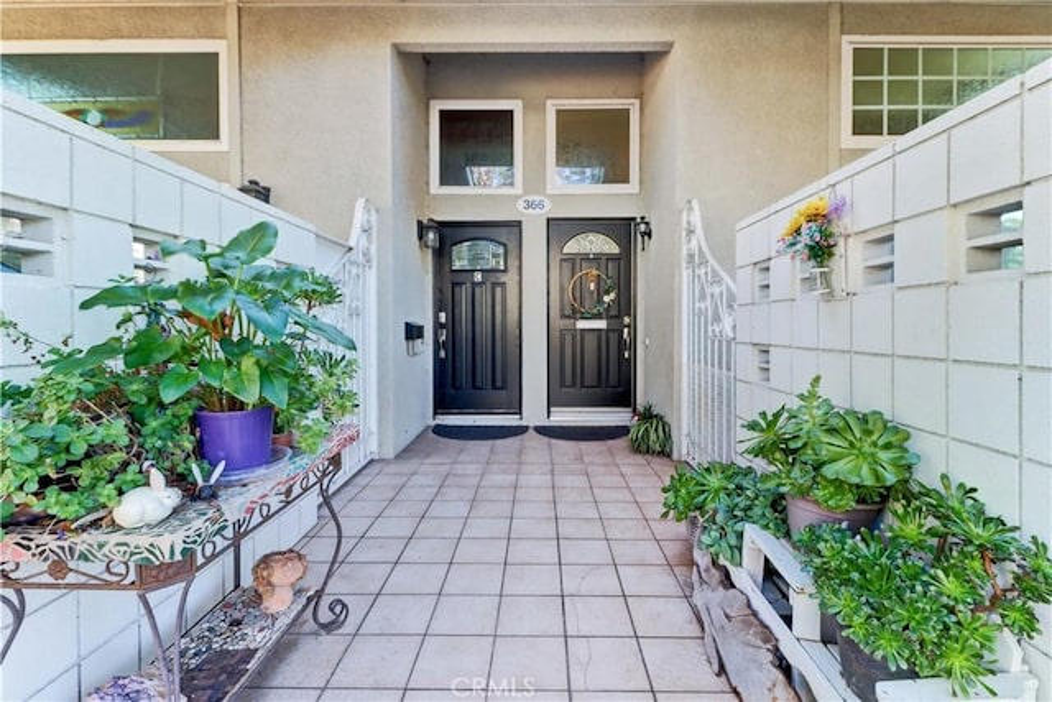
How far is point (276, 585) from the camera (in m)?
1.579
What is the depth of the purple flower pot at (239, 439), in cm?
116.8
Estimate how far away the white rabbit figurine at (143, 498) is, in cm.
95.4
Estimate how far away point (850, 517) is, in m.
1.375
